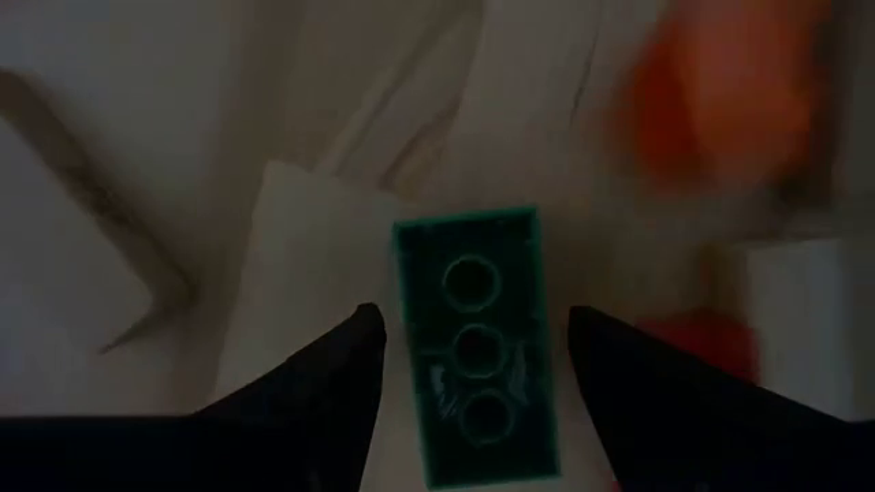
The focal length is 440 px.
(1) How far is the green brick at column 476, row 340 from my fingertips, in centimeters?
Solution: Approximately 0.7 cm.
